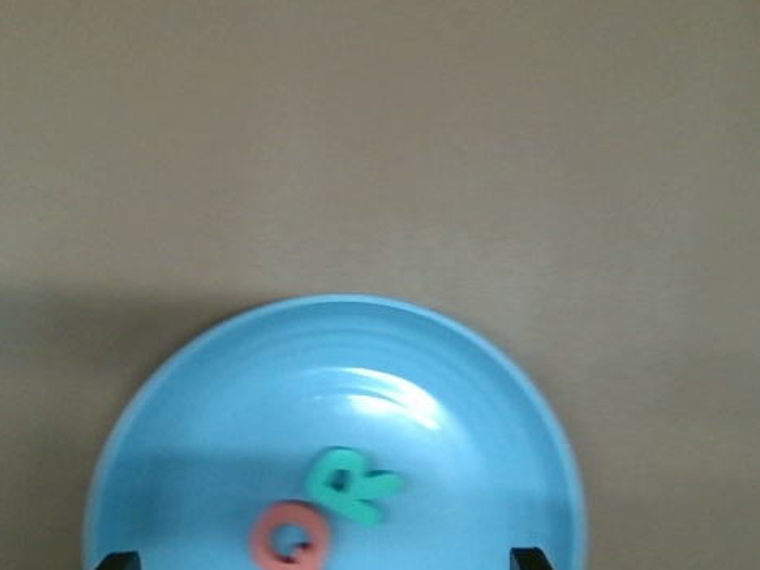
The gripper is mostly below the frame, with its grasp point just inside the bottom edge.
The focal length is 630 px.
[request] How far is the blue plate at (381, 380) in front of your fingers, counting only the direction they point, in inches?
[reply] 4.1in
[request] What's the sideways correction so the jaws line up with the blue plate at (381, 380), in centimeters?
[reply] Right by 1.7cm
